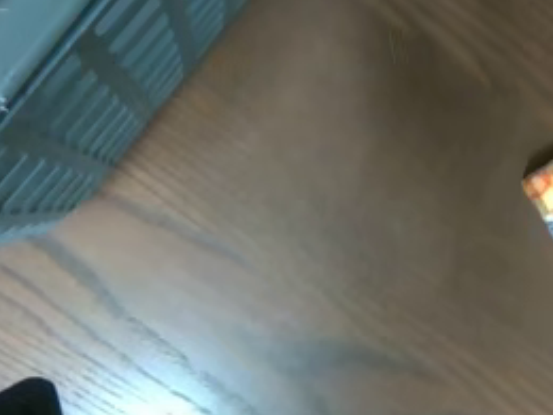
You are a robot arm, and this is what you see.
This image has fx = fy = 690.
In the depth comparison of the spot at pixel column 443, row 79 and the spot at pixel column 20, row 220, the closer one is the spot at pixel column 20, row 220.
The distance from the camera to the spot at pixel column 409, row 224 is 43.6 cm.
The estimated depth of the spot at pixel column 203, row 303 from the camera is 43.5 cm.
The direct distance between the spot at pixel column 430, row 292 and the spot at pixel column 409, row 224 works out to 4.5 cm.
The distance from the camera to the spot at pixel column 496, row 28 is 44.5 cm.
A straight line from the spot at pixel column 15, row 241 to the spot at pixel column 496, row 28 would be 33.0 cm long.
